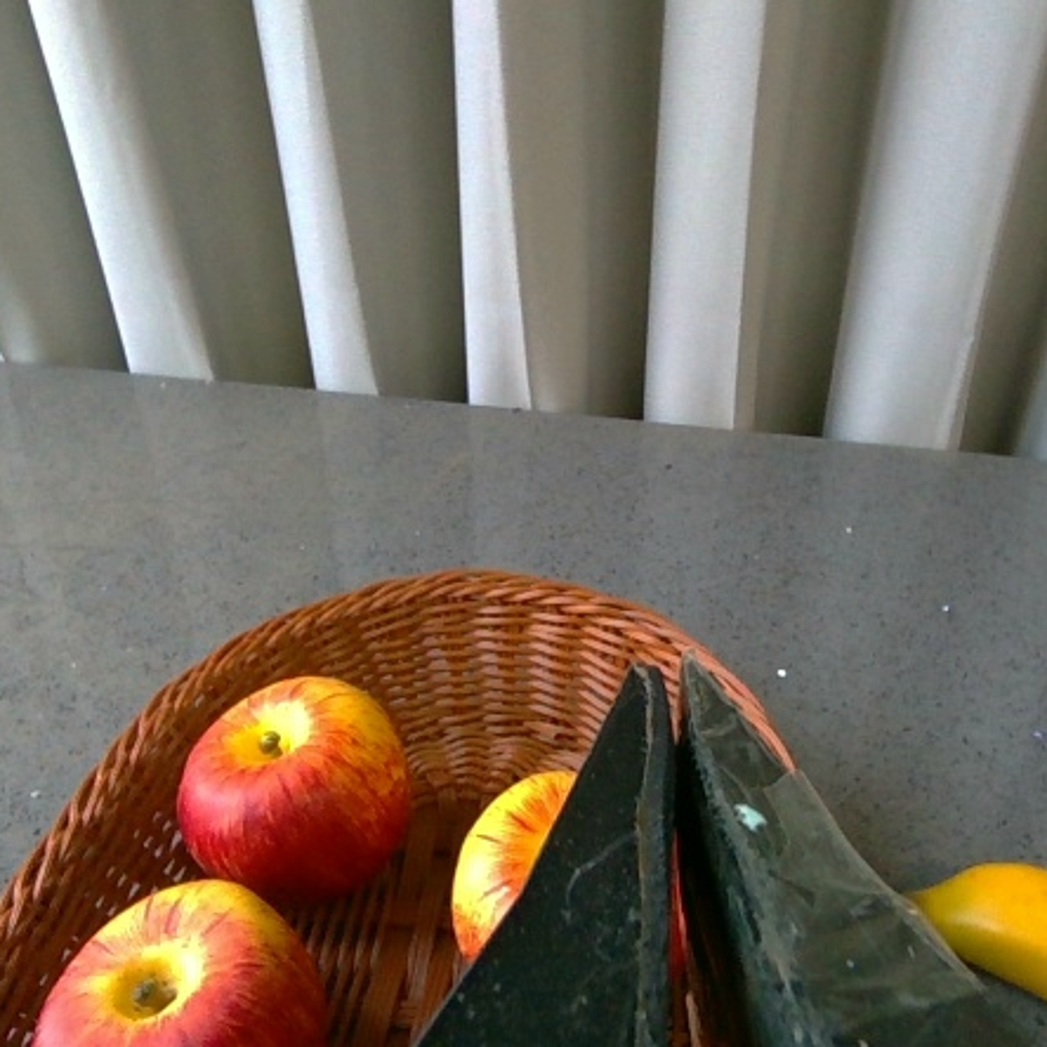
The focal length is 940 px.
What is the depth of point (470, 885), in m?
0.267
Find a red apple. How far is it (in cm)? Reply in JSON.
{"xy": [196, 965], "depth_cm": 24.4}
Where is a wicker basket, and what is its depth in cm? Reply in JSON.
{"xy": [496, 668], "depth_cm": 39.2}
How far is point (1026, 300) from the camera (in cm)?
59.5
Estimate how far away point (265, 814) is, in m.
0.284
